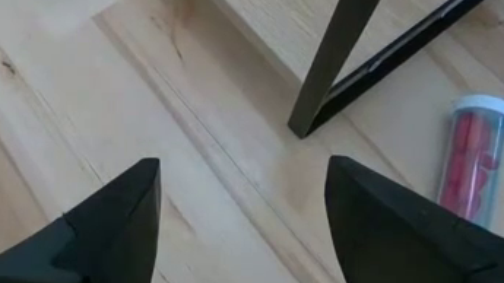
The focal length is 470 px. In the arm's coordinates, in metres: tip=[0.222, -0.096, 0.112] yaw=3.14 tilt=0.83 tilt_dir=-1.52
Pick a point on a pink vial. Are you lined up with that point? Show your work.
Pink vial: at (484, 114)
Going straight down, the gripper lands at: (238, 257)
Gap right in the image ~ 0.117 m
Gap up in the image ~ 0.061 m
Image right, in the arm's axes = (cos(yaw), sin(yaw)) = (cos(3.14), sin(3.14)) = (-1.000, 0.002)
Image up, in the arm's axes = (-sin(yaw), cos(yaw)) = (-0.002, -1.000)
Move = gap right * image right + gap up * image up = 0.117 * (-1.000, 0.002) + 0.061 * (-0.002, -1.000) = (-0.117, -0.061) m
Target = tip + move = (0.222, -0.096) + (-0.117, -0.061) = (0.105, -0.157) m
Distance to move = sqrt((-0.117)**2 + (-0.061)**2) = 0.132 m
Lined up (within 0.02 m)? 0.132 >= 0.02, so no
